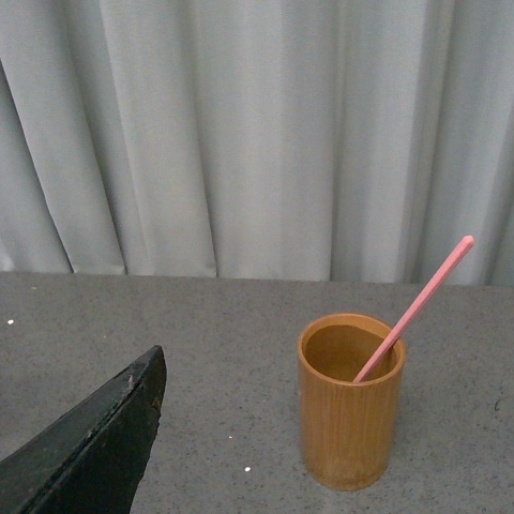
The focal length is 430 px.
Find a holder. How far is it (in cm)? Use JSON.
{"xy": [350, 402], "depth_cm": 30.3}
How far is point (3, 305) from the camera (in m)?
0.59
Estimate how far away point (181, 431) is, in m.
0.41
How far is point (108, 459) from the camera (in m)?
0.07
